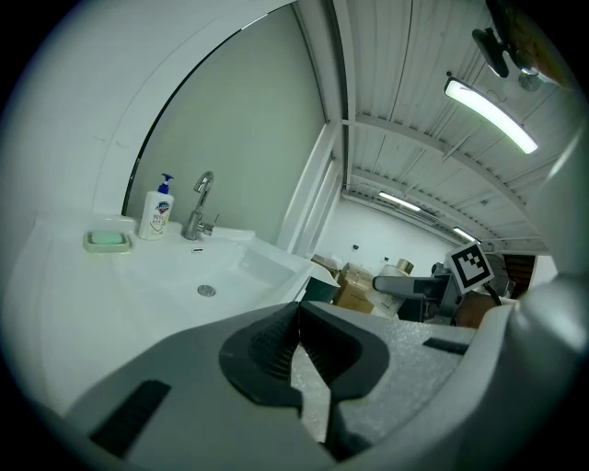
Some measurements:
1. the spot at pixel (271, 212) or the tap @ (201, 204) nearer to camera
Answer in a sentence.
When the spot at pixel (271, 212) and the tap @ (201, 204) are compared by distance to the camera, the closer is the tap @ (201, 204).
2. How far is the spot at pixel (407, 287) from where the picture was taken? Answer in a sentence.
The estimated depth of the spot at pixel (407, 287) from the camera is 16.0 centimeters.
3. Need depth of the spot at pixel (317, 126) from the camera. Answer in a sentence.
In camera coordinates, the spot at pixel (317, 126) has a depth of 161.2 centimeters.
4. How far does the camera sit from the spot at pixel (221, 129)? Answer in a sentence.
The z-distance from the camera to the spot at pixel (221, 129) is 57.3 centimeters.
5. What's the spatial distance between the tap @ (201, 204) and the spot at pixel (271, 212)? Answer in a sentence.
The actual distance between the tap @ (201, 204) and the spot at pixel (271, 212) is close to 97.3 centimeters.
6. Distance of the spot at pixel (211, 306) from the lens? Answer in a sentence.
From the lens, the spot at pixel (211, 306) is about 40.2 centimeters away.
